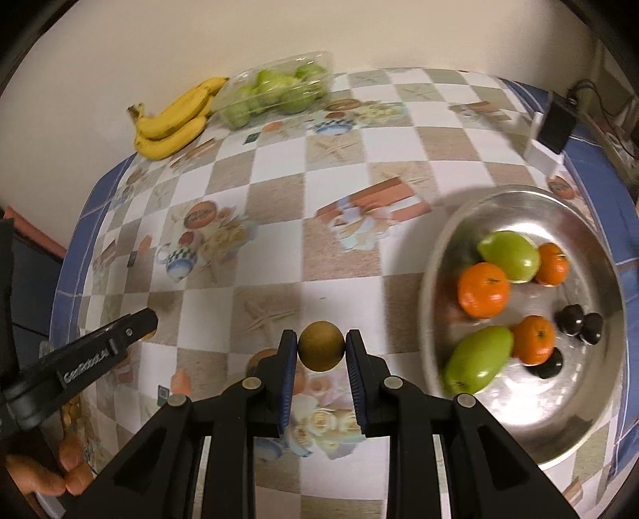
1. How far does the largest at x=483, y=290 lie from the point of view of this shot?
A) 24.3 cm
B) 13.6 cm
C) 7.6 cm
B) 13.6 cm
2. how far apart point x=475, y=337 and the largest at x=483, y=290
3.2 cm
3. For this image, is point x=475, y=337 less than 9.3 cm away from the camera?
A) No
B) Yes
A) No
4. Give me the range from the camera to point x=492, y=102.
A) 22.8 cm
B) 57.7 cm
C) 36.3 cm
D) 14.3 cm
A) 22.8 cm
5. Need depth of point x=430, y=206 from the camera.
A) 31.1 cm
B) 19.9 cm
B) 19.9 cm
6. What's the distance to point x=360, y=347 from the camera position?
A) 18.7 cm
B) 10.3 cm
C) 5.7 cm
B) 10.3 cm
